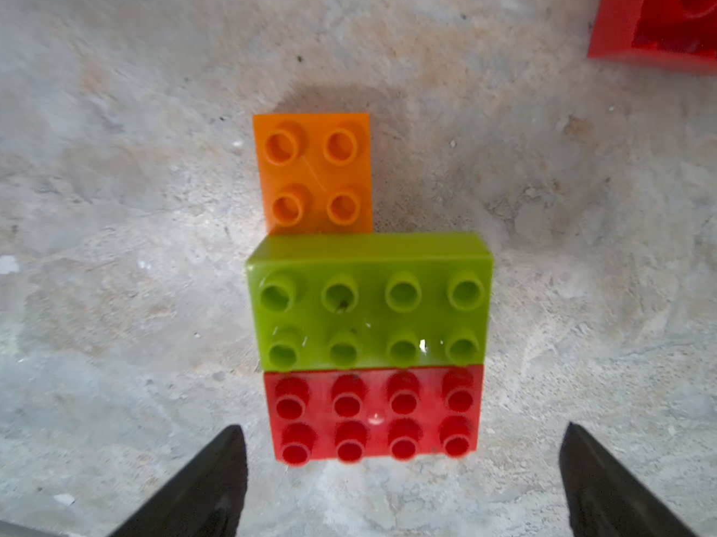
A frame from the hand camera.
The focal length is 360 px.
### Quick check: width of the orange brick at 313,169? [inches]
around 1.2 inches

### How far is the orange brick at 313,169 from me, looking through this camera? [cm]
around 10.3 centimetres

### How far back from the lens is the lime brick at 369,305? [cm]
around 9.8 centimetres

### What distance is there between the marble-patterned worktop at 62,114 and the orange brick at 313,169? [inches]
around 3.3 inches

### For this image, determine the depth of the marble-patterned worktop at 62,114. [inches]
around 4.5 inches

